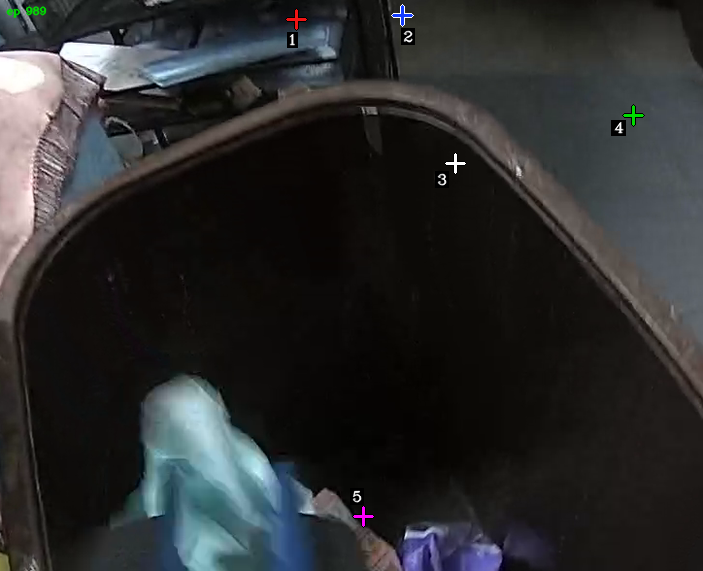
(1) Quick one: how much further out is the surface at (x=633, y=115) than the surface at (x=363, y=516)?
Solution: 34.2 inches
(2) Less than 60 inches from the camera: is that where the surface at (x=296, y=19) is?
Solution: Yes
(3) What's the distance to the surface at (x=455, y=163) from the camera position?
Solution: 9.7 inches
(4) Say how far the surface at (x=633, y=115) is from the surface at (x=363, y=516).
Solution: 49.0 inches
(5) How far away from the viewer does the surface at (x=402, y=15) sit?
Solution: 70.1 inches
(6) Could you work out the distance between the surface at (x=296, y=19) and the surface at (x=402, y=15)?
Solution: 48.6 inches
